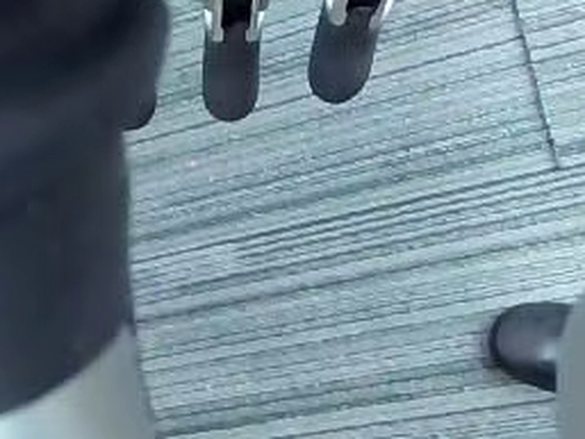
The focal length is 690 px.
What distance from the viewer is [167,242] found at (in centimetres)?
62.1

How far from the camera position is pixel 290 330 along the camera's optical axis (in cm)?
59.1

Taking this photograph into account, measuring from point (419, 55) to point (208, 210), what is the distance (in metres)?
0.222

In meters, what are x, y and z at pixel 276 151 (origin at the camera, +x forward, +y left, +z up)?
(0.625, 0.016, 0.060)

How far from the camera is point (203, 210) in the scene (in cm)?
62.3

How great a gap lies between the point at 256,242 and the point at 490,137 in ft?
0.676

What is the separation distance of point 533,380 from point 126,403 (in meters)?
0.533

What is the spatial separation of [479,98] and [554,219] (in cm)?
11.4

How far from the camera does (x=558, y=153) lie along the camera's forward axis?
0.597 metres

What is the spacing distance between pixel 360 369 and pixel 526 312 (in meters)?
0.130

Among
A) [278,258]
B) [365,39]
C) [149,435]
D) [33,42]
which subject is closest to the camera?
[33,42]

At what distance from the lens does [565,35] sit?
0.615 meters

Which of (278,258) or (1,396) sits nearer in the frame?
(1,396)

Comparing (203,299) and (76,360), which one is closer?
(76,360)

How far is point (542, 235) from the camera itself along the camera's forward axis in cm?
58.6

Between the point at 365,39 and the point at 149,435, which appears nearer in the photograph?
the point at 149,435

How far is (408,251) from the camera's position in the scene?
594 millimetres

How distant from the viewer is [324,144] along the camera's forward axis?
0.621m

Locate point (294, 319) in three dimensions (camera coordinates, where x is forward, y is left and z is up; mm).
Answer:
(593, 0, -85)

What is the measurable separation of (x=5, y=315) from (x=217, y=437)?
553 mm

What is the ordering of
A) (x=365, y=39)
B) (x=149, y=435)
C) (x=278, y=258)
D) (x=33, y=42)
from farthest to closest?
(x=278, y=258) > (x=365, y=39) > (x=149, y=435) > (x=33, y=42)

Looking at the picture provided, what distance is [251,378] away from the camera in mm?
587

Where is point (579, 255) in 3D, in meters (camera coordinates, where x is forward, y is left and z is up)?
(0.580, -0.212, -0.029)
